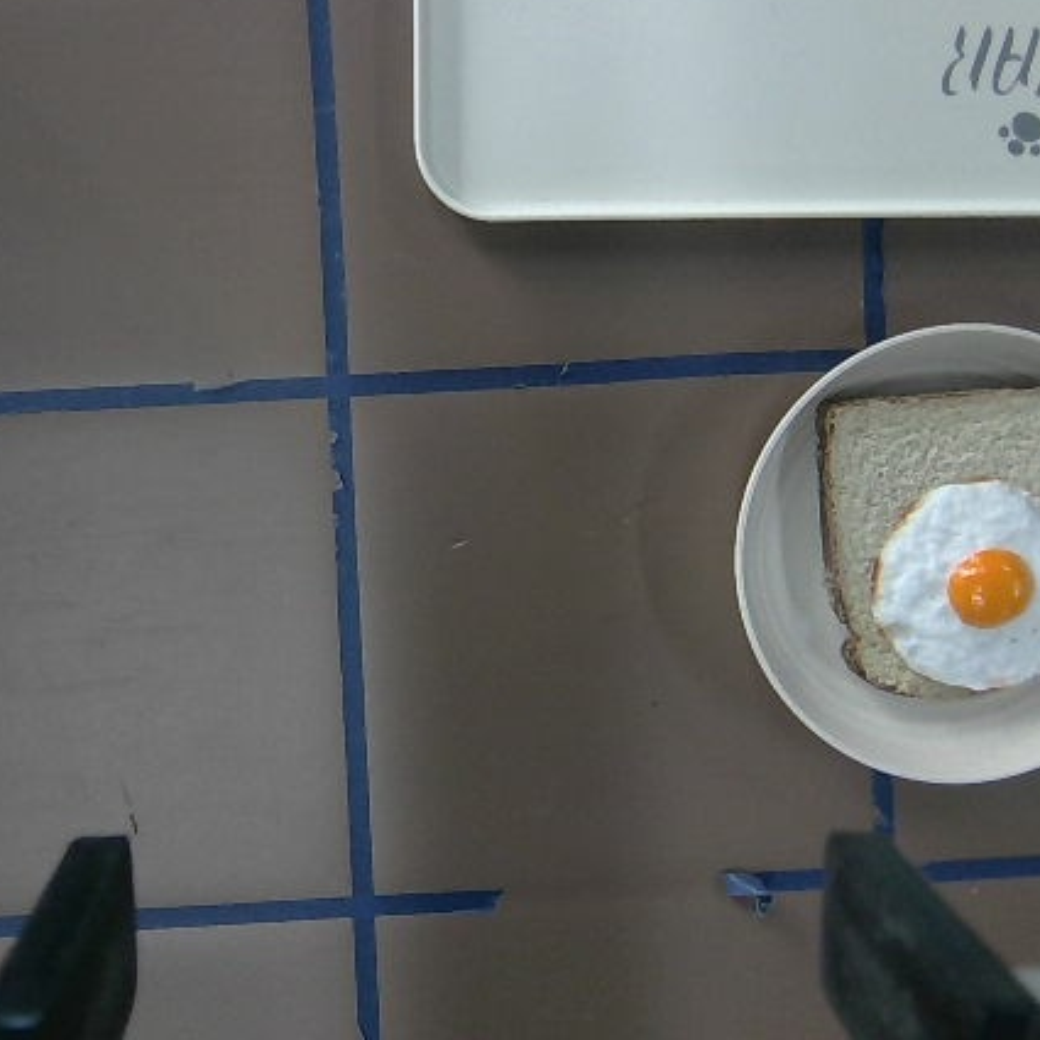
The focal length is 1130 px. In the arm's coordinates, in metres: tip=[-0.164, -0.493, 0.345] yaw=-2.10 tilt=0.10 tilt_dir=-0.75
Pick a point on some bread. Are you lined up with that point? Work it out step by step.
Bread: at (889, 446)
Where the gripper would land: (400, 570)
Error right in the image ≈ 0.210 m
Error up in the image ≈ 0.052 m
Image right, in the arm's axes = (cos(yaw), sin(yaw)) = (cos(-2.10), sin(-2.10)) = (-0.505, -0.863)
Image up, in the arm's axes = (-sin(yaw), cos(yaw)) = (0.863, -0.505)
Move = error right · image right + error up · image up = 0.210 · (-0.505, -0.863) + 0.052 · (0.863, -0.505) = (-0.061, -0.207) m
New position = tip + move = (-0.164, -0.493) + (-0.061, -0.207) = (-0.225, -0.700) m
Length of the move = √((-0.061)² + (-0.207)²) = 0.216 m
Lined up (within 0.02 m)? 0.216 ≥ 0.02, so no
